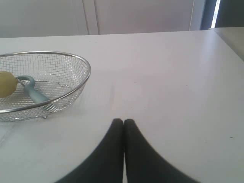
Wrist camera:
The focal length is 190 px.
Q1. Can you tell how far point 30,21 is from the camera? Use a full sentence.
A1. In this image, the depth of point 30,21 is roughly 108.2 centimeters.

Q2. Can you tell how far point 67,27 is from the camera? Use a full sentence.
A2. In this image, the depth of point 67,27 is roughly 110.5 centimeters.

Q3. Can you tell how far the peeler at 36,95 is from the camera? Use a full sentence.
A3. In this image, the depth of the peeler at 36,95 is roughly 39.2 centimeters.

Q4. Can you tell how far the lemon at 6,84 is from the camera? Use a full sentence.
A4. In this image, the depth of the lemon at 6,84 is roughly 38.9 centimeters.

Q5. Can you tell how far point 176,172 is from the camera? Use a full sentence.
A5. In this image, the depth of point 176,172 is roughly 6.4 centimeters.

